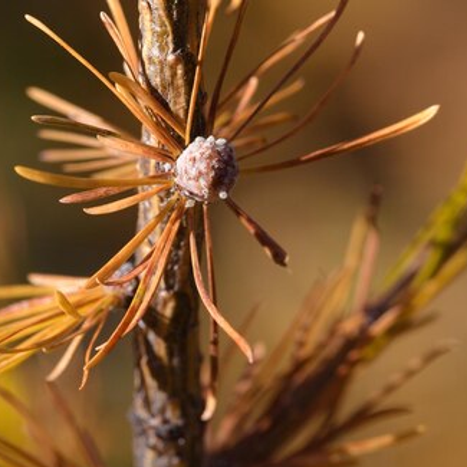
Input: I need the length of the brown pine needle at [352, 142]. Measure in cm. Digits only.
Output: 2.3
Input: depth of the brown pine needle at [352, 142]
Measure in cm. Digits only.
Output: 15.5
